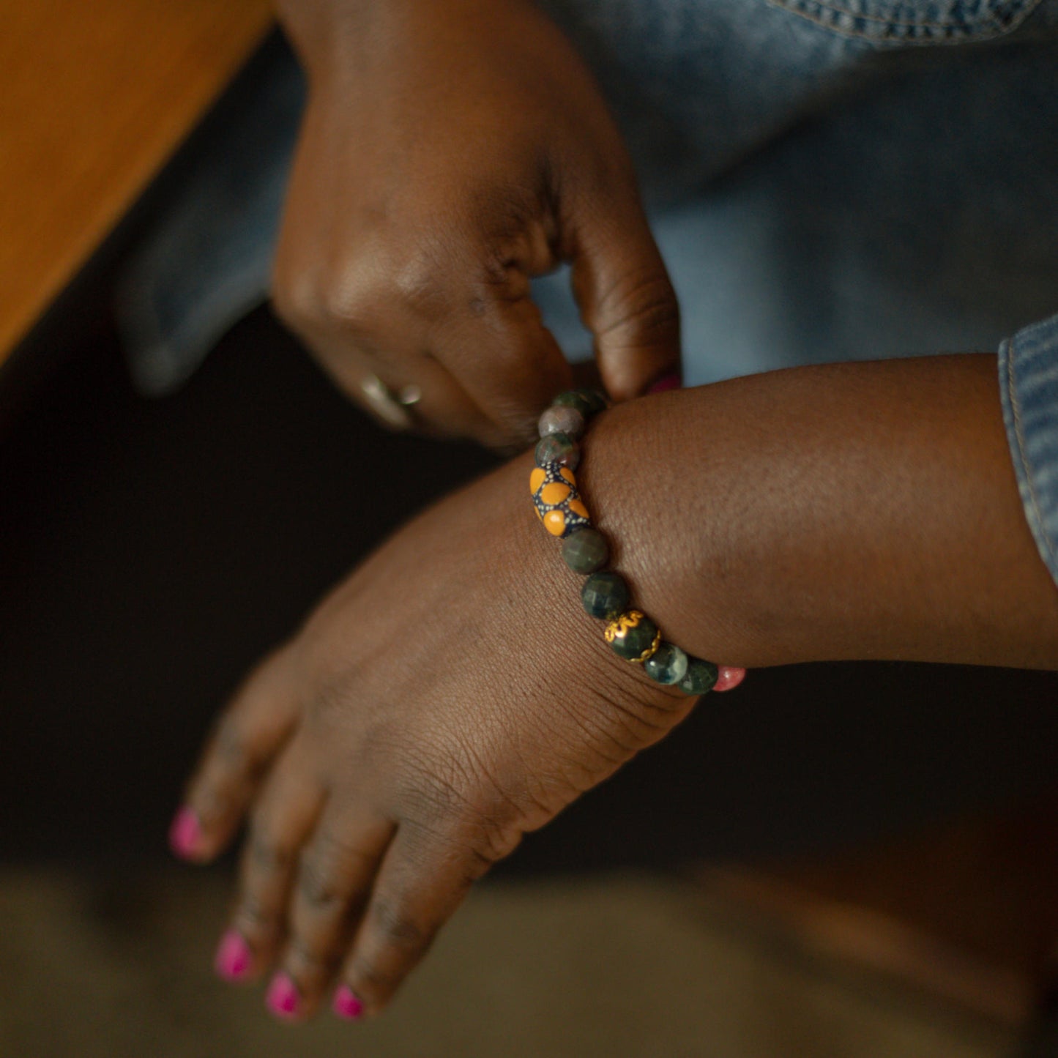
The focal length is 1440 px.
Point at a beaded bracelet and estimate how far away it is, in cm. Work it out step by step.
Position in the image: (597, 553)
Endpoints: (539, 417), (686, 692)
Span in pixels = √((686 - 539)² + (692 - 417)²) = 312 px
Actual span ≈ 6.3 cm
Depth = focal length · actual span / span in pixels = 1440 · 6.3 / 312 = 29.1 cm
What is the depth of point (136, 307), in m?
0.424
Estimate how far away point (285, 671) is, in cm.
35.3
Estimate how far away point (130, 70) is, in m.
0.363
